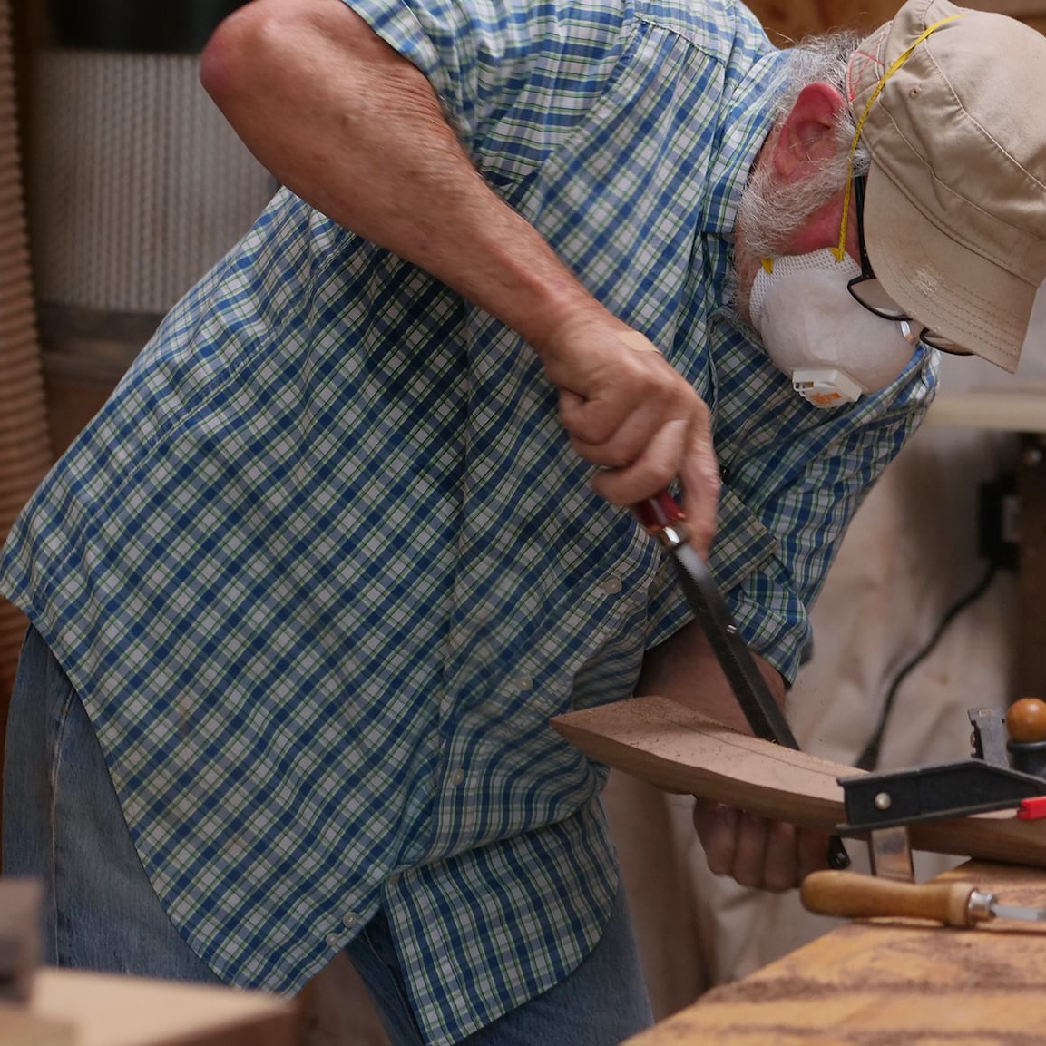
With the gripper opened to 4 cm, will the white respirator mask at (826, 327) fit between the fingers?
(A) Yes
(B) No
(B) No
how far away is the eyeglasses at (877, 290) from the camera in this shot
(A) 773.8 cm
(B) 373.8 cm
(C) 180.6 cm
(C) 180.6 cm
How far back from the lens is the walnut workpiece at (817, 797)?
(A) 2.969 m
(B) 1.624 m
(B) 1.624 m
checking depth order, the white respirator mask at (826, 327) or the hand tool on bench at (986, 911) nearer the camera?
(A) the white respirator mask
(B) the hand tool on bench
(B) the hand tool on bench
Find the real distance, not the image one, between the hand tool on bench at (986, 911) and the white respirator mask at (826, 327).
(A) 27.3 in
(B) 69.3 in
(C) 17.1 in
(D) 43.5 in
(C) 17.1 in
